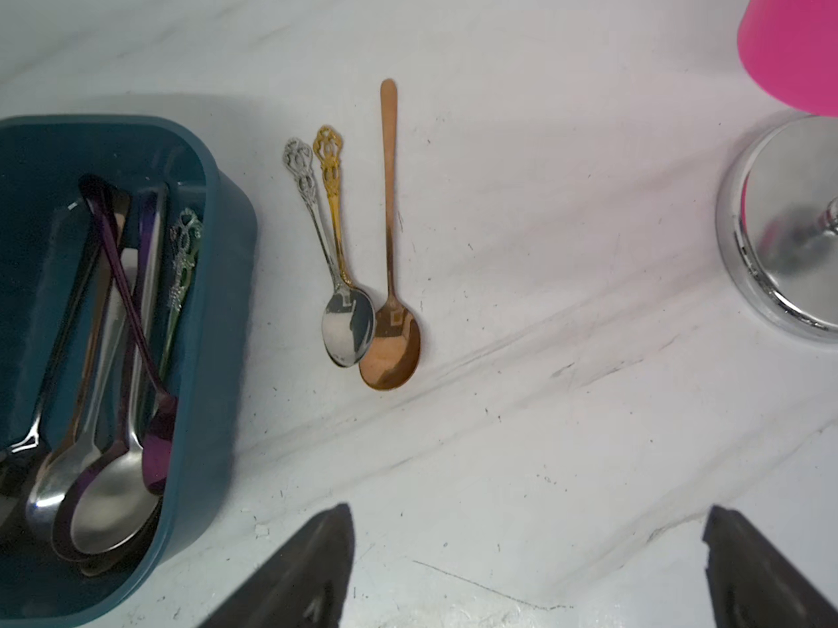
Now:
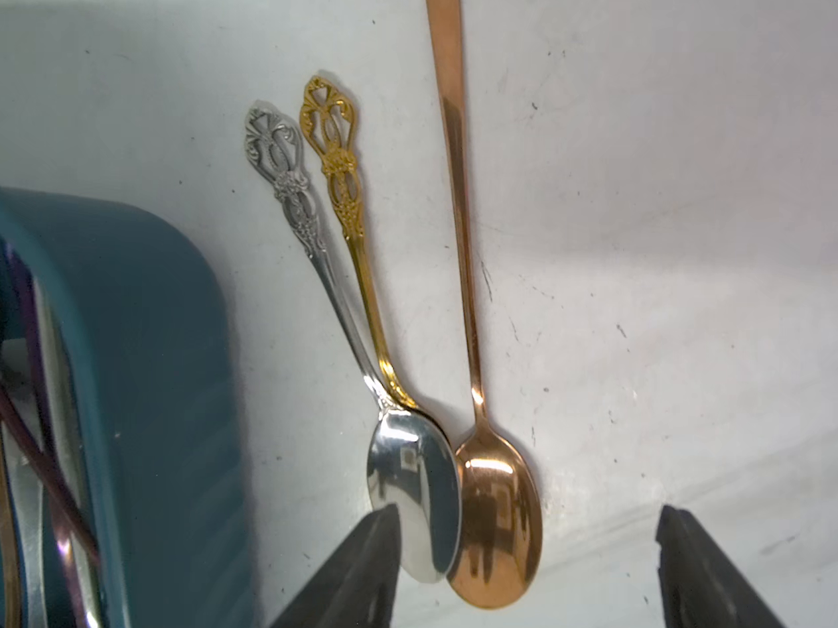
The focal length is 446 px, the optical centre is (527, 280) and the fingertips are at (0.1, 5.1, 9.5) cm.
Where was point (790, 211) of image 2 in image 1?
[552, 187]
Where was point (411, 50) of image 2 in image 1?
[371, 117]
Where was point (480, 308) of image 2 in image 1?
[395, 235]
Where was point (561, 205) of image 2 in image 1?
[440, 185]
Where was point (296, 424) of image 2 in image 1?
[283, 302]
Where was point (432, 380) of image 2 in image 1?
[366, 275]
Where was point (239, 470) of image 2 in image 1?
[245, 324]
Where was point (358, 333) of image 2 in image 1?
[328, 248]
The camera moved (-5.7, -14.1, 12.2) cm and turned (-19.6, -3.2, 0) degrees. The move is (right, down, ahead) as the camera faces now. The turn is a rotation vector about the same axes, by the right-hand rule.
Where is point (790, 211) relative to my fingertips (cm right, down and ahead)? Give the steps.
In image 1: (552, 187)
Lens distortion: small
Without the rotation = (552, 187) rotated by (19.6, 3.2, 0) degrees = (583, 7)
Shift in x = 583 - 790 = -207 px
Pixels from centre = 583 - 527 = 56 px
Depth = (focal length × move right - pixels from centre × move ahead) / shift = (446 × (-5.7) - 56 × 12.2) / (-207) = (-2542.2 - 683.2) / (-207) = -3225.4 / (-207) = 15.6 cm
Right of the camera ≈ 9.2 cm
Down from the camera ≈ -2.2 cm
Offset = (right, down, depth) - fingertips = (9.2, -2.2, 15.6) - (0.1, 5.1, 9.5) = (9.1, -7.3, 6.1) cm
Would closing now pinch that exact spot? no
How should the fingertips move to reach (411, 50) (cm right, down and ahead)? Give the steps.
In image 1: (371, 117)
Lens distortion: small, but non-square pixels can throw off triangulation
Estimated depth ≈ 15.3 cm
Right of the camera ≈ -4.0 cm
Down from the camera ≈ -7.4 cm
Offset = (right, down, depth) - fingertips = (-4.0, -7.4, 15.3) - (0.1, 5.1, 9.5) = (-4.1, -12.5, 5.8) cm
Would closing now pinch that exact spot? no
